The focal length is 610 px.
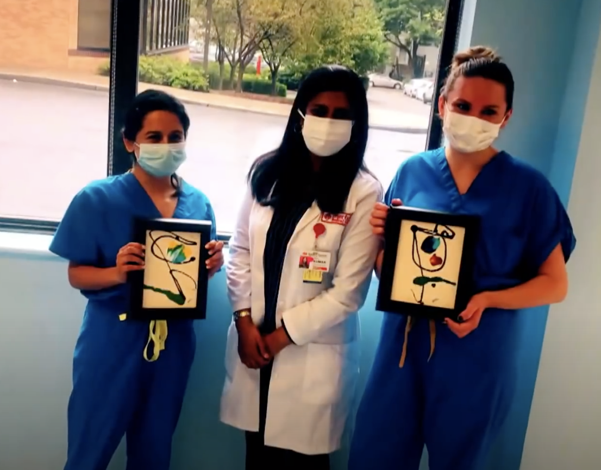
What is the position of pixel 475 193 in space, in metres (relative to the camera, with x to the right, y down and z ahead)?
(0.39, -0.09, 1.34)

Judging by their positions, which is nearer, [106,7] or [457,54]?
[457,54]

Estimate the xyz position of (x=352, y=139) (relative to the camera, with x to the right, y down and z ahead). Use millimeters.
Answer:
(124, -225, 1438)

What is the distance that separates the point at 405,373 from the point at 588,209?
0.65 metres

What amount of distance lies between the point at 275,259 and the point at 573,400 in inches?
35.7

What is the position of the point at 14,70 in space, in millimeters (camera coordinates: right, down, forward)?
(-904, -520, 1927)

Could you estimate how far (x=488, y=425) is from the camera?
4.42 feet

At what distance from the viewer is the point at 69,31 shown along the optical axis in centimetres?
183

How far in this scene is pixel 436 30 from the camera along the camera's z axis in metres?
1.83

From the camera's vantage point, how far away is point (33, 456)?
5.98 ft

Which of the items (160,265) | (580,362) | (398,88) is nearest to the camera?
(160,265)

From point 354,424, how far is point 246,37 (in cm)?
117

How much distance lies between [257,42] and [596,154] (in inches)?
40.1

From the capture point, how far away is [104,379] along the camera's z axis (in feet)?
4.62

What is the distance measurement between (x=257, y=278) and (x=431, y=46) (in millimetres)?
934

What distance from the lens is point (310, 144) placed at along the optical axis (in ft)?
4.59

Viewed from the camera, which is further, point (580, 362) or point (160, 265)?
point (580, 362)

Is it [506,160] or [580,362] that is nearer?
[506,160]

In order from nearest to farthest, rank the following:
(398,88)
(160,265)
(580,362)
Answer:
(160,265)
(580,362)
(398,88)

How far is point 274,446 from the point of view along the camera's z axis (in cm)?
148

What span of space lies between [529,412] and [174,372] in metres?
0.97

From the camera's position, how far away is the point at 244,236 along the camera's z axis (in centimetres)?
153

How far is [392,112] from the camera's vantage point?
1961 millimetres
